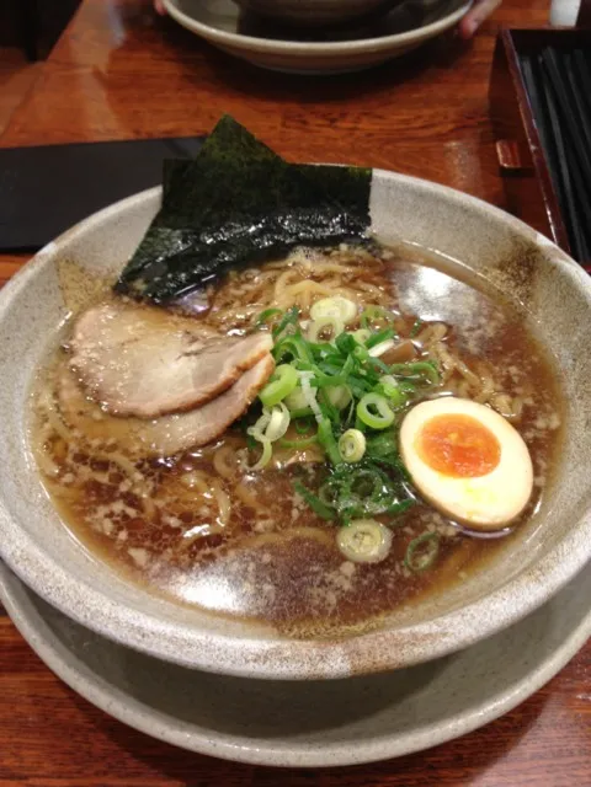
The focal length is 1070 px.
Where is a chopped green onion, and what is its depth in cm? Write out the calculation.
Position in the image: (365, 541)
Endpoints: (336, 539), (390, 544)
Size in the image = sqrt((390 - 336)**2 + (544 - 539)**2) = 54 px
Actual size ~ 2.0 cm
Distance from the camera = focal length * actual size / size in the image = 1070 * 2.0 / 54 = 39.6 cm
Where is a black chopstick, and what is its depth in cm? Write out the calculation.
Position in the image: (547, 138)
Endpoints: (525, 55), (571, 235)
Size in the image = sqrt((571 - 525)**2 + (235 - 55)**2) = 186 px
Actual size ~ 9.8 cm
Distance from the camera = focal length * actual size / size in the image = 1070 * 9.8 / 186 = 56.4 cm
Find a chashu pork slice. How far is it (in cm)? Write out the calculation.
Position in the image: (164, 426)
Endpoints: (68, 426), (248, 406)
Size in the image = sqrt((248 - 68)**2 + (426 - 406)**2) = 181 px
Actual size ~ 7.1 cm
Distance from the camera = focal length * actual size / size in the image = 1070 * 7.1 / 181 = 42.0 cm
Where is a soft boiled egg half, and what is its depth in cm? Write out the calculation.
Position in the image: (467, 461)
Endpoints: (413, 408), (520, 513)
Size in the image = sqrt((520 - 413)**2 + (513 - 408)**2) = 150 px
Actual size ~ 5.6 cm
Distance from the camera = focal length * actual size / size in the image = 1070 * 5.6 / 150 = 39.9 cm
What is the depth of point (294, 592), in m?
0.38
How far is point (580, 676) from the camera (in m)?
0.37
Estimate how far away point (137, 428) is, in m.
0.42
